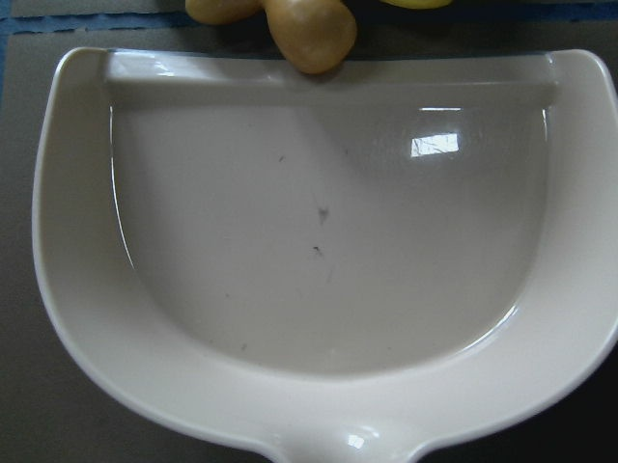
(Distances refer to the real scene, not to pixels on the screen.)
[INFO] d(the spot at [158, 372], the spot at [524, 412]): 14.1 centimetres
[INFO] nearer item, the spot at [524, 412] vs the spot at [441, 152]: the spot at [524, 412]
[INFO] farther object (the spot at [71, 304] | the spot at [266, 173]): the spot at [266, 173]
[INFO] the spot at [158, 372] or the spot at [222, 176] in front: the spot at [158, 372]
[INFO] the spot at [349, 295] camera distance: 20.7 centimetres
[INFO] distance between the spot at [222, 176] and the spot at [441, 152]: 10.6 centimetres
[INFO] 3D distance between the spot at [349, 295] and the spot at [266, 173]: 7.0 centimetres
